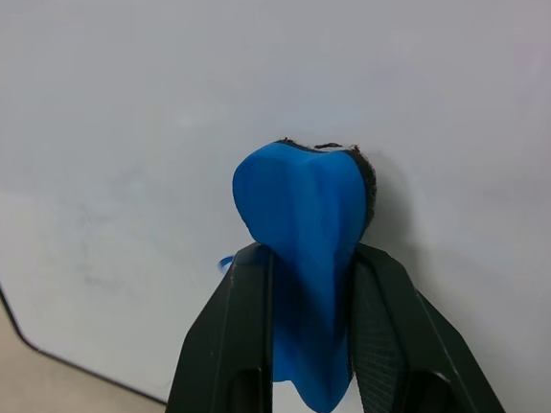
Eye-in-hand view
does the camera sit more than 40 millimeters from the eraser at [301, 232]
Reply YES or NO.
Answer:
YES.
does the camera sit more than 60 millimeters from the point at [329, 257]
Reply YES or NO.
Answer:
YES.
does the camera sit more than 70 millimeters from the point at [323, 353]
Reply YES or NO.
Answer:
YES.
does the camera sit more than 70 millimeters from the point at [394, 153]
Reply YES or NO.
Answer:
YES.
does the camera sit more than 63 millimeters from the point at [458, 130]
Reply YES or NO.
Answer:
YES.
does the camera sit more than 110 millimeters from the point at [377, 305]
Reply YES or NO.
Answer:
NO.
